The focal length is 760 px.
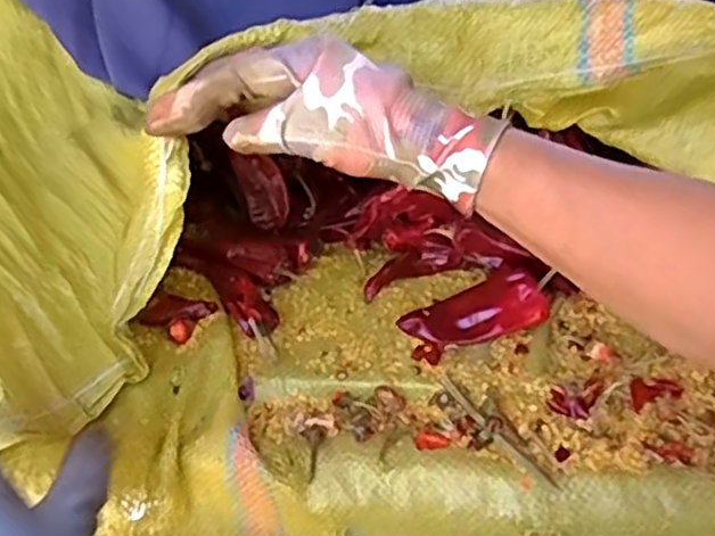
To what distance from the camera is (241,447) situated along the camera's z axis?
433 millimetres

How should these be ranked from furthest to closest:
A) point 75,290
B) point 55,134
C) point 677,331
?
1. point 55,134
2. point 75,290
3. point 677,331

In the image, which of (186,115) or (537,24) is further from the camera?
(537,24)

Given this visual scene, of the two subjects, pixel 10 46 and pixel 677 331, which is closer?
pixel 677 331

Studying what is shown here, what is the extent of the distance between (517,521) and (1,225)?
0.395 m

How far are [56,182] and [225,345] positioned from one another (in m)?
0.203

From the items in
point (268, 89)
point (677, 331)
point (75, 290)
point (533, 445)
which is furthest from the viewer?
point (75, 290)

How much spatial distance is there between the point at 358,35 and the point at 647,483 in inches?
11.47

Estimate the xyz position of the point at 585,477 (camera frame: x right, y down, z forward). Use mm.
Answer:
(124, 115, 421)

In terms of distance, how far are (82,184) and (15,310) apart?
118 millimetres

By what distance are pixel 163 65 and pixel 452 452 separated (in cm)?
36.9

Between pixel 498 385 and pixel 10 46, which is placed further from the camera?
pixel 10 46

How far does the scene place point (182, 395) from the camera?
45.7cm

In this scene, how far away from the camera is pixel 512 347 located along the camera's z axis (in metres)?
0.491

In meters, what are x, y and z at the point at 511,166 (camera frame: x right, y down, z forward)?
(0.071, -0.046, 0.356)

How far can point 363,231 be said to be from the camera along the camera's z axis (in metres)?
0.544

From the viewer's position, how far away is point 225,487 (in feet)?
1.475

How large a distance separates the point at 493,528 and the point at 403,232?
0.224 metres

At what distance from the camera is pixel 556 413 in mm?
442

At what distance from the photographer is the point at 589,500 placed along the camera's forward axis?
41.7 centimetres

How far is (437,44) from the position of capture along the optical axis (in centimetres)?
44.2

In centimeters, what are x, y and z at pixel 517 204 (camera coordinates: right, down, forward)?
(7.3, -2.9, 35.5)

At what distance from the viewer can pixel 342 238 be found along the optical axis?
1.944 feet
